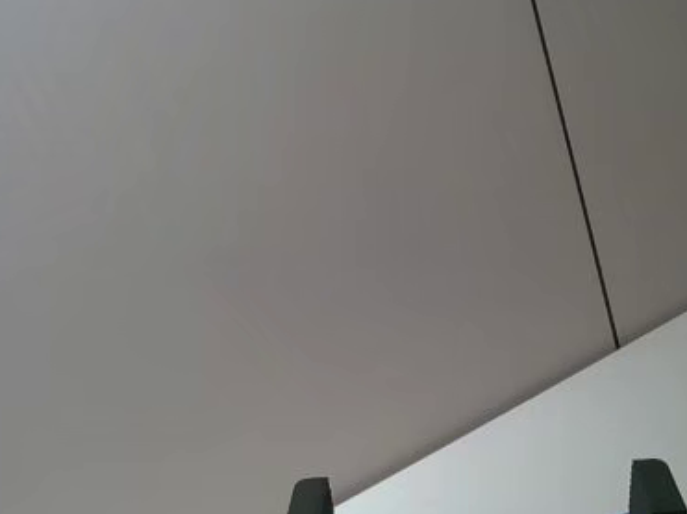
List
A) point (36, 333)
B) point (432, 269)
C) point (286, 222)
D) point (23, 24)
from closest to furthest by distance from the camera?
point (23, 24) → point (36, 333) → point (286, 222) → point (432, 269)

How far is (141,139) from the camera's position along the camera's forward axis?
19.31 inches

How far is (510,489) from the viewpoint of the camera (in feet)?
1.680

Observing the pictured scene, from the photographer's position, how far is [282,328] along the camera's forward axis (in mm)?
541

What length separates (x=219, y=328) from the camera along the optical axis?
52.7 cm

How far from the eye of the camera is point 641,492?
0.537 feet

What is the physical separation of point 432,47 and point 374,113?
2.69 inches

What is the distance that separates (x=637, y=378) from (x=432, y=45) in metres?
0.318

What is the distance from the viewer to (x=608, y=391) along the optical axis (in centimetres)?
58.1

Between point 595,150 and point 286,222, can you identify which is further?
point 595,150

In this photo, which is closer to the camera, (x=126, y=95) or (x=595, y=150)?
(x=126, y=95)

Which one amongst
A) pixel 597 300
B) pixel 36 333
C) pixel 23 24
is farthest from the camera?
pixel 597 300

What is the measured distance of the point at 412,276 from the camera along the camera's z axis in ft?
1.867

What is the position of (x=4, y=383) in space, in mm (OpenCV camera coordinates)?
(-210, 79, 489)

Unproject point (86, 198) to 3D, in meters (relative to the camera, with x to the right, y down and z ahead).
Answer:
(-0.161, -0.037, 0.486)

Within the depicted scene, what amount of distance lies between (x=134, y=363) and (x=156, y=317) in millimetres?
34

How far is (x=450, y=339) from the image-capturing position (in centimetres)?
58.9

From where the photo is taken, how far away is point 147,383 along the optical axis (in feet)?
1.696

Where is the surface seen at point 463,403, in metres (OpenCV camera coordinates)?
(0.101, 0.123, 0.603)

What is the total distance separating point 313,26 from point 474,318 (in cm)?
26.0

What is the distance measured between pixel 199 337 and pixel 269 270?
6.6cm

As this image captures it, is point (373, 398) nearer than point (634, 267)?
Yes

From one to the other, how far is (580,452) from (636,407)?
0.213ft
